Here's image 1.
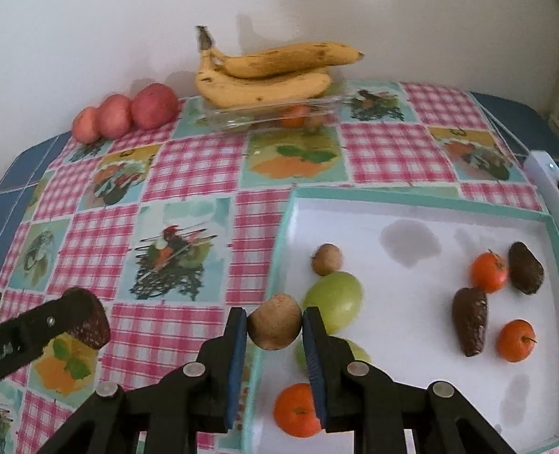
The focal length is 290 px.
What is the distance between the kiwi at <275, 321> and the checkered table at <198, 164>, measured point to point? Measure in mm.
About 275 mm apart.

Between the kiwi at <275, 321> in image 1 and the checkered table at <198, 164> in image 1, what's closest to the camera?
That would be the kiwi.

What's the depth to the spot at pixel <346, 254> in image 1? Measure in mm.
250 mm or so.

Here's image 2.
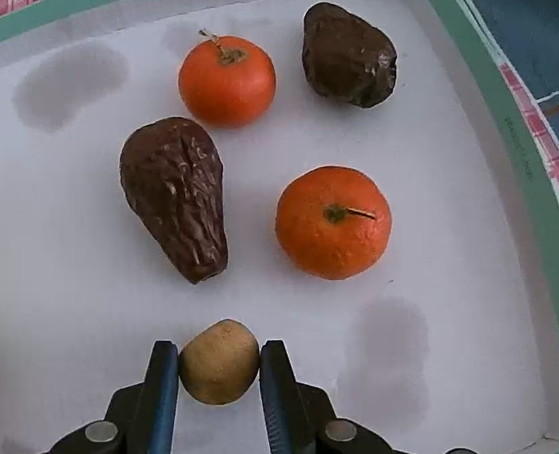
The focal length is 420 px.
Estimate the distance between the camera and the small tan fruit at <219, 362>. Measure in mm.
Somewhere near 114 mm.

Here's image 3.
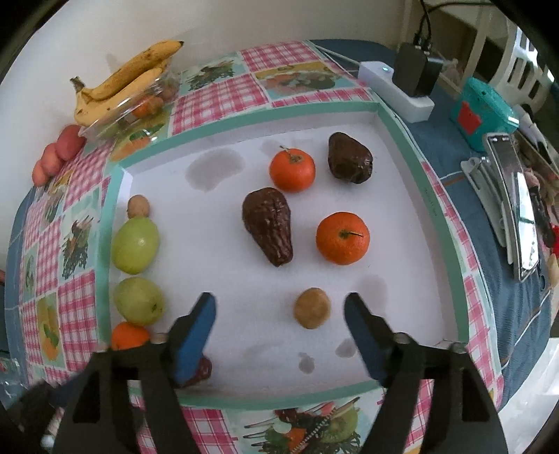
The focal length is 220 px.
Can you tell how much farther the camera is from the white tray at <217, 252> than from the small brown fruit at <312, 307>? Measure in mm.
About 37 mm.

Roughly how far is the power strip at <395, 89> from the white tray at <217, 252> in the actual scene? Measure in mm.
roughly 279 mm

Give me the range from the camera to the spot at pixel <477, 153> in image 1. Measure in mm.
The depth is 306 mm.

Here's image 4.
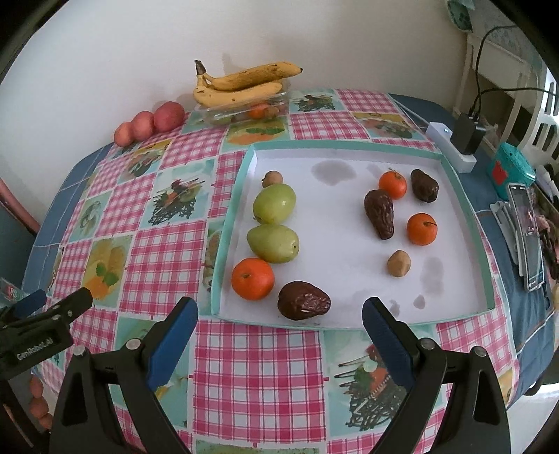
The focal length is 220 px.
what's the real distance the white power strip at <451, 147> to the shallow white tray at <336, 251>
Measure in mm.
305 mm or so.

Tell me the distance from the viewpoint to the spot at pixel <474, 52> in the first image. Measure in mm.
That's 349 mm.

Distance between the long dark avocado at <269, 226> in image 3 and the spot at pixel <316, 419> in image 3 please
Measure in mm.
I'd say 154 mm.

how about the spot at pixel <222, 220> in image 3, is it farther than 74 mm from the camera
yes

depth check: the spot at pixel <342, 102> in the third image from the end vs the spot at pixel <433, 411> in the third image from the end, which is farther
The spot at pixel <342, 102> in the third image from the end, I'd say.

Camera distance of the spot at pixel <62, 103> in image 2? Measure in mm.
167 mm.

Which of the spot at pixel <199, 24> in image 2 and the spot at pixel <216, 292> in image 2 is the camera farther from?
The spot at pixel <199, 24> in image 2, I'd say.

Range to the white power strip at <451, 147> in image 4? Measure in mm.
Maybe 260 mm.

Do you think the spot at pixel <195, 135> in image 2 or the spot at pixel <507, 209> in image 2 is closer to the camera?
It's the spot at pixel <195, 135> in image 2.

